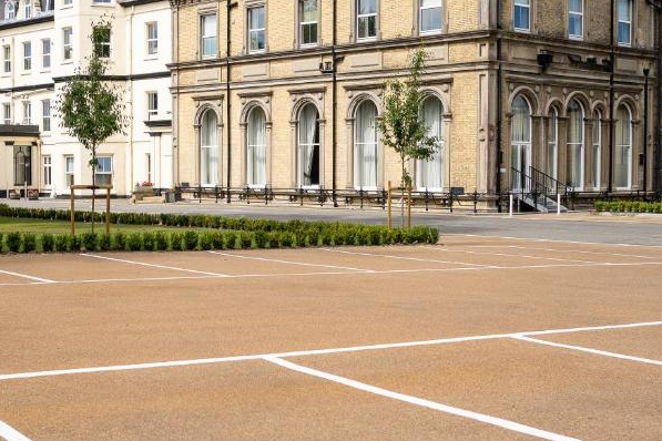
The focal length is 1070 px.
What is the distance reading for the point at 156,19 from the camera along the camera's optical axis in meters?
55.8

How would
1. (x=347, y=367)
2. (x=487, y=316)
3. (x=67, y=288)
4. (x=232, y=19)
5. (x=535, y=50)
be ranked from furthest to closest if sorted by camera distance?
(x=232, y=19)
(x=535, y=50)
(x=67, y=288)
(x=487, y=316)
(x=347, y=367)

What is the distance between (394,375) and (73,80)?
23.4m

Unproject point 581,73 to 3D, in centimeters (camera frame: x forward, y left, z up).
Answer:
(4275, -982, 577)

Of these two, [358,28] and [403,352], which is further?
[358,28]

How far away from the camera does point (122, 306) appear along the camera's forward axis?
40.4 ft

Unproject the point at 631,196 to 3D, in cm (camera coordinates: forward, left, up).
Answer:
(4528, -1244, 99)

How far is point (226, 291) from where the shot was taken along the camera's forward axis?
45.6 feet

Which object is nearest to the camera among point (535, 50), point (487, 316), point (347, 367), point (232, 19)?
point (347, 367)

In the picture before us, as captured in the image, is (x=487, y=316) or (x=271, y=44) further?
(x=271, y=44)

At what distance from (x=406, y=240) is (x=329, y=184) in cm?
2051

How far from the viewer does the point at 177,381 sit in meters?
8.02

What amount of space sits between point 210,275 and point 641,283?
6.34 metres

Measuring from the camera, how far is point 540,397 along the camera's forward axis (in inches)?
303

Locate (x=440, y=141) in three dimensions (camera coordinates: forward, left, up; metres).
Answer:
(40.57, -4.11, 2.98)

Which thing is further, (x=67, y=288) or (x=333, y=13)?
(x=333, y=13)

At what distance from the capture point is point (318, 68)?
44.4 metres

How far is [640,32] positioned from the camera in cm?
4560

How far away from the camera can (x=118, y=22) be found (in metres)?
57.4

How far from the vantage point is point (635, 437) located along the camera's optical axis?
663cm

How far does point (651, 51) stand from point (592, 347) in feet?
126

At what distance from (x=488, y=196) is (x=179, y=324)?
2900cm

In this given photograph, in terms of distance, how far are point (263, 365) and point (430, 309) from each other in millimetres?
4002
